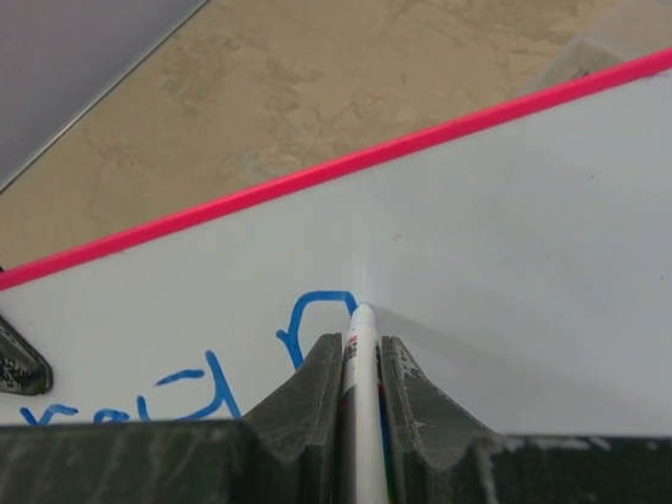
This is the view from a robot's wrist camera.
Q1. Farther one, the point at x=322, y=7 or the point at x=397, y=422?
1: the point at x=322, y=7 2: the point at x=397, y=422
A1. 1

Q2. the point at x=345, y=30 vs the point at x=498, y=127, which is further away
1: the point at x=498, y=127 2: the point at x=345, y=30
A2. 2

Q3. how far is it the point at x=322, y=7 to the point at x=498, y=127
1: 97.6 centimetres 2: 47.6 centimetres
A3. 2

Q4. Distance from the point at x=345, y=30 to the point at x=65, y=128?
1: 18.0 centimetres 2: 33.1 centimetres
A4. 2

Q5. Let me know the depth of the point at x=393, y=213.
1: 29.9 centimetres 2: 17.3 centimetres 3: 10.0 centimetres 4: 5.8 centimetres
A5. 2

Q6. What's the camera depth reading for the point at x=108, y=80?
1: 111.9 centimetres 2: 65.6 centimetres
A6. 2

